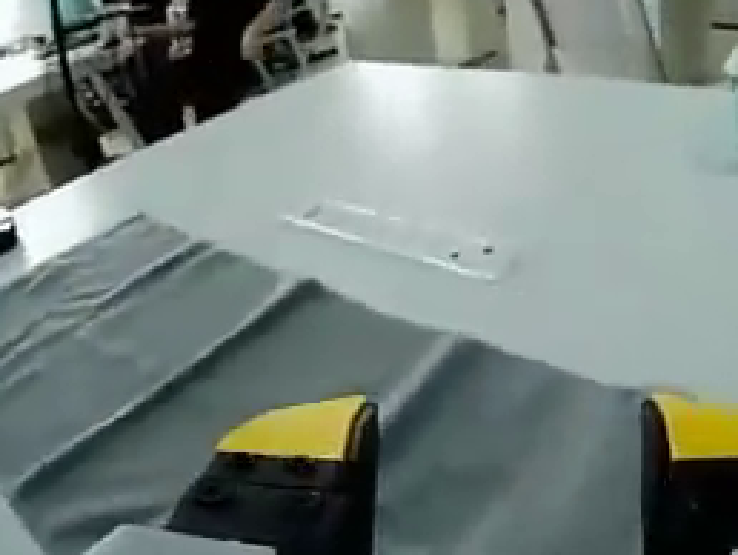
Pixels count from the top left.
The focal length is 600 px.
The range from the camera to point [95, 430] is 0.442 metres.
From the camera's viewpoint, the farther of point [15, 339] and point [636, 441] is point [15, 339].
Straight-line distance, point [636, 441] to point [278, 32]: 2.388 metres.
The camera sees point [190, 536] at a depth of 0.071 metres.
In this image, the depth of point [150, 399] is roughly 0.467 metres.
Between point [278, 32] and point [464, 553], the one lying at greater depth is point [278, 32].
